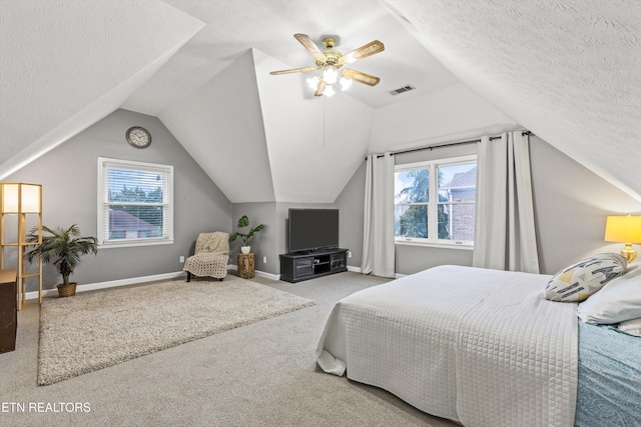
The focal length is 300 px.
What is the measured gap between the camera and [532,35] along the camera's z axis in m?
0.81

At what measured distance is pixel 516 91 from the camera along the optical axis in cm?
168

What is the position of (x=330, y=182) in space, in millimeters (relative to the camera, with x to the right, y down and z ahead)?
(181, -590, 5609)

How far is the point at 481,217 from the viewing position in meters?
4.09

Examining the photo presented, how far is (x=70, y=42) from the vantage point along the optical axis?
1886 millimetres

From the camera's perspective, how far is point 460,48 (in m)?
1.58

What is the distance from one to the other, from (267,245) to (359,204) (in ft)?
6.24

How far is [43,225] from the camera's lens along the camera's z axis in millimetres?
4047

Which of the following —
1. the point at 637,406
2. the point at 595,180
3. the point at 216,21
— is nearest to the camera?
the point at 637,406

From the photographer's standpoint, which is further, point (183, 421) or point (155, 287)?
point (155, 287)

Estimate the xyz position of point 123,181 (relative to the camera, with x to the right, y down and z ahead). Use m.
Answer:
(-3.17, -0.52, 4.75)

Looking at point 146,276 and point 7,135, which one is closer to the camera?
point 7,135

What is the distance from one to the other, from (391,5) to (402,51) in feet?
4.96

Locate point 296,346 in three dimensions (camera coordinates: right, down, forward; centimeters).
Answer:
(-21, 116, 257)

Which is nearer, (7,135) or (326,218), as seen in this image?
(7,135)

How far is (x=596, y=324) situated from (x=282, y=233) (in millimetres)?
4257

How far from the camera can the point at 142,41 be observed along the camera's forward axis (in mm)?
2311

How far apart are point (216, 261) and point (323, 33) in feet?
11.9

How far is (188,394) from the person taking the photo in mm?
1902

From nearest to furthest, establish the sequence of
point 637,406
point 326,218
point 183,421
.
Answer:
1. point 637,406
2. point 183,421
3. point 326,218

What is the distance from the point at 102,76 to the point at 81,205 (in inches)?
115

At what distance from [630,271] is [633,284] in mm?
581

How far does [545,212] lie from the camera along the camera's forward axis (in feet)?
12.2
